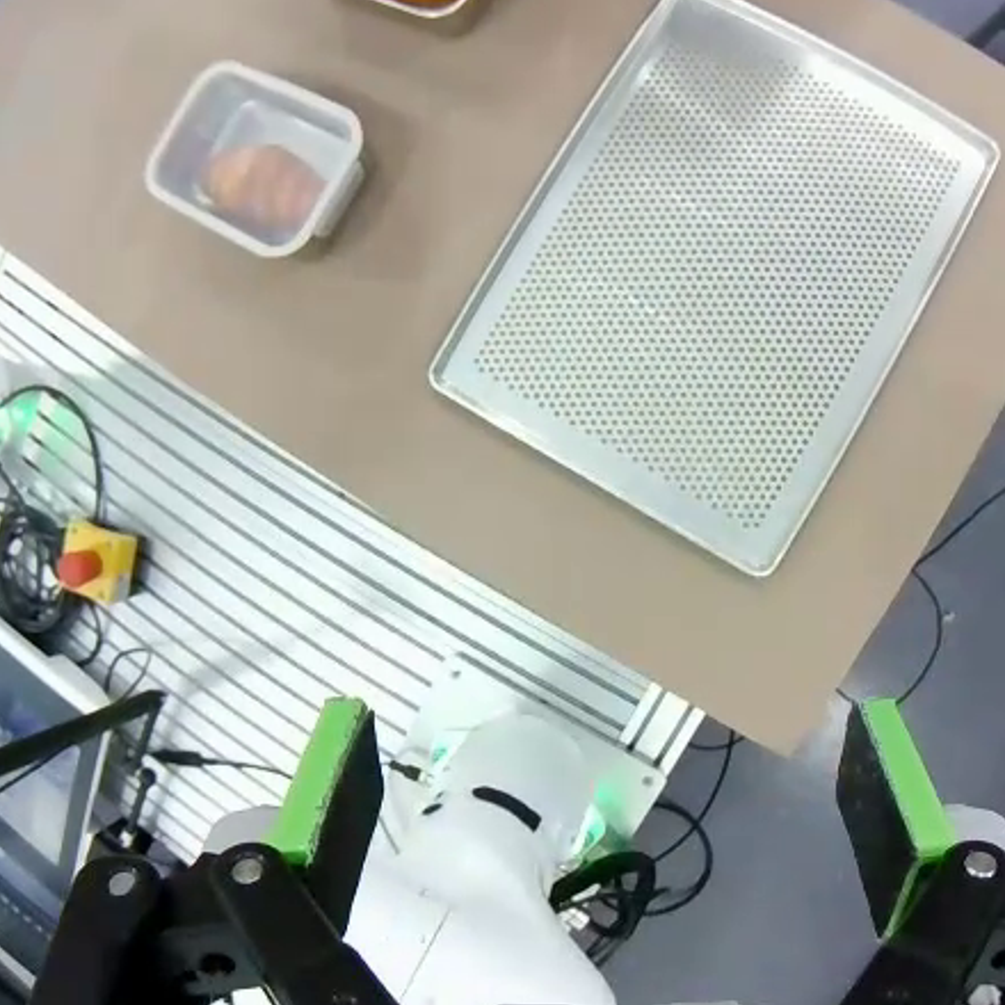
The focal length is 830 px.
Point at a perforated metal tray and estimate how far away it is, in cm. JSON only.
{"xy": [722, 261], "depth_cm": 62.4}
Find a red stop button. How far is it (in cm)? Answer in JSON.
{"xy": [78, 567], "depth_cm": 72.9}
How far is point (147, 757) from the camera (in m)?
0.813
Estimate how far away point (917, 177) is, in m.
0.609
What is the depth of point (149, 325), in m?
0.669
